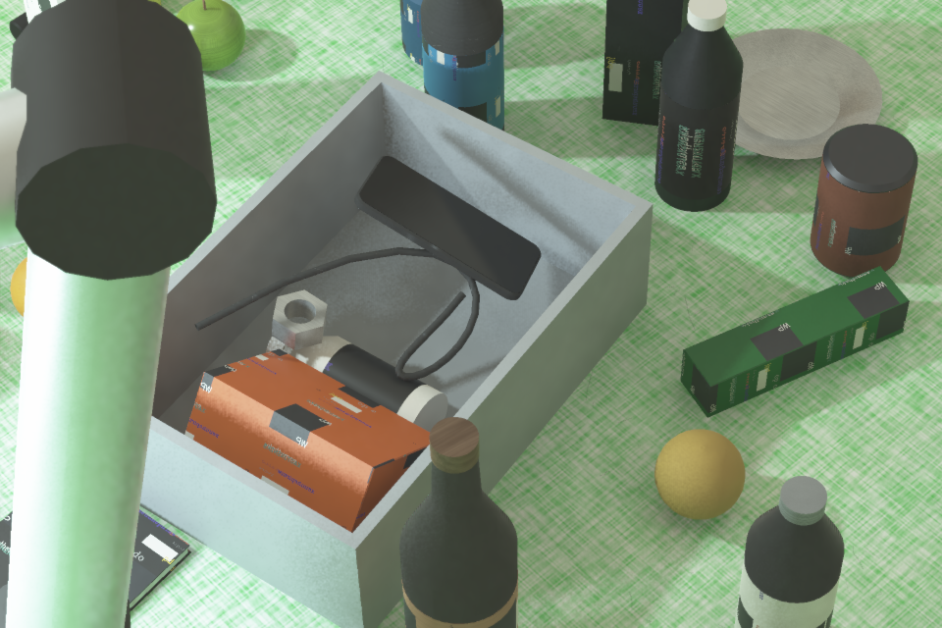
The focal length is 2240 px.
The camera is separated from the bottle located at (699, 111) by 1.78 m.
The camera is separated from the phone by 1.73 m.
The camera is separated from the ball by 1.62 m.
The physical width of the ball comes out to 0.07 m.
